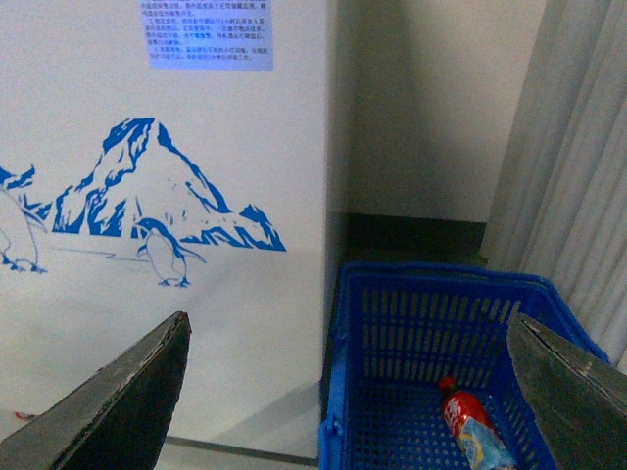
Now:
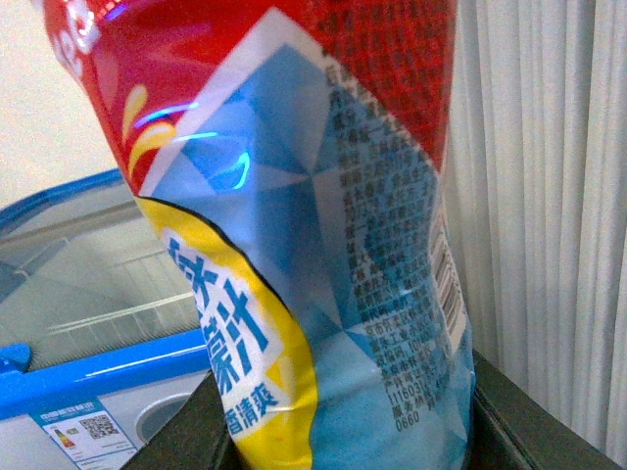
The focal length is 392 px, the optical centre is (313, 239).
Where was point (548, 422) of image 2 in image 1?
on the gripper
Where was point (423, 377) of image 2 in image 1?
moved
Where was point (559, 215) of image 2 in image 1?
out of view
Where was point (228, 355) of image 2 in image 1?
moved
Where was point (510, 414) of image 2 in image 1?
on the gripper
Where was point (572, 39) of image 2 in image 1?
out of view
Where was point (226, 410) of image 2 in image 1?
moved
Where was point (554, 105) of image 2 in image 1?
out of view
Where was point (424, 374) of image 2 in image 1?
moved
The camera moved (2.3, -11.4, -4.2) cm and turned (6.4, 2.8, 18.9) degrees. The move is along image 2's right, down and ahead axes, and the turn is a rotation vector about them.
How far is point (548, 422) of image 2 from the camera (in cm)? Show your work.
Same point in image 1: it moves with the camera, so can't triangulate
Estimated depth ≈ 6.5 cm
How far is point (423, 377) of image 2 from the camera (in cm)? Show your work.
Same point in image 1: it moved, so can't triangulate
Estimated depth ≈ 6.4 cm
